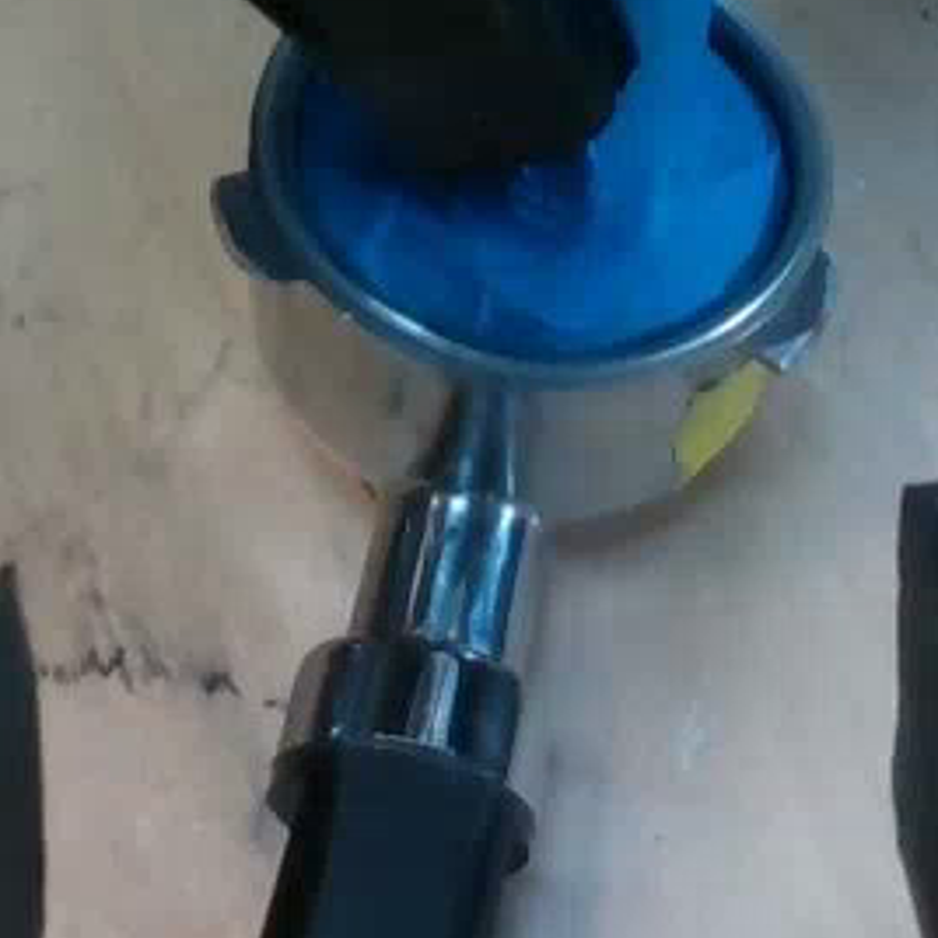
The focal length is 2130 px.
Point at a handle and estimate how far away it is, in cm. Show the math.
Pixel: (407, 834)
Edges: (280, 868), (498, 902)
Size in pixels = sqrt((498 - 280)^2 + (902 - 868)^2) = 221 px
True size ≈ 2.0 cm
Depth = focal length * true size / size in pixels = 2130 * 2.0 / 221 = 19.3 cm
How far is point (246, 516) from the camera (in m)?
0.240
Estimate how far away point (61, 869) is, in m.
0.219
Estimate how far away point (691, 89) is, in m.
0.206
